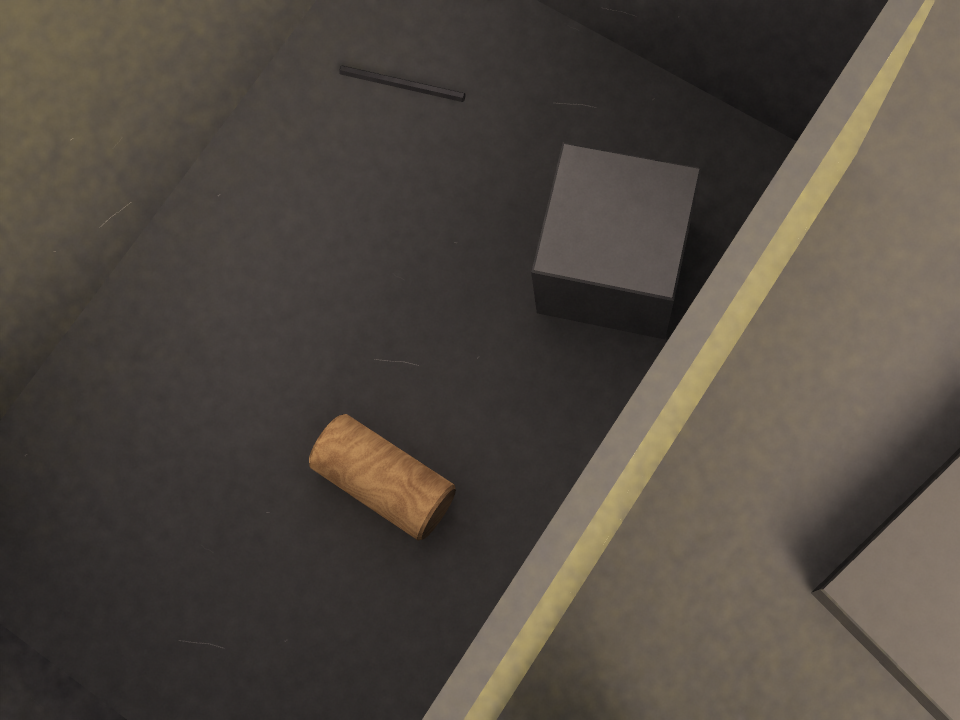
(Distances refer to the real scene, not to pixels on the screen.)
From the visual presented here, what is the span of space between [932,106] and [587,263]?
0.615ft

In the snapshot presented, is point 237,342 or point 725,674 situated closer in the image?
point 725,674

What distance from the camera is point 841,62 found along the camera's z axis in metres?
0.457

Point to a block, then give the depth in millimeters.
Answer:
[614, 239], 467 millimeters

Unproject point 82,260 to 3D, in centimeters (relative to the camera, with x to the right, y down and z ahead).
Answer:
(-17.0, -4.3, 51.6)

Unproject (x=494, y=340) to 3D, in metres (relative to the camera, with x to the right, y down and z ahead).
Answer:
(0.006, -0.008, 0.519)

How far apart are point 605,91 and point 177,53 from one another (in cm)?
18.8

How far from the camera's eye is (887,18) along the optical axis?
1.181 ft

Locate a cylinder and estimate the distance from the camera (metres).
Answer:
(381,476), 0.481 metres

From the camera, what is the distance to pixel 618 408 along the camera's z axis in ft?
1.662

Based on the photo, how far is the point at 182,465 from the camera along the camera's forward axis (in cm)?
51.7

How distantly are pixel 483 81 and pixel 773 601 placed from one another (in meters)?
0.262

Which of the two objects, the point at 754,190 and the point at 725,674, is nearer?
the point at 725,674

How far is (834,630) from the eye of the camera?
18.87 inches

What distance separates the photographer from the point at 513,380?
20.22 inches

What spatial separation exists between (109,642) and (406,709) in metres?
0.128

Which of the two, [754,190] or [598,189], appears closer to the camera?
[598,189]

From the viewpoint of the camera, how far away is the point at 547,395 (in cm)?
51.1

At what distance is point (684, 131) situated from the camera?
0.536m
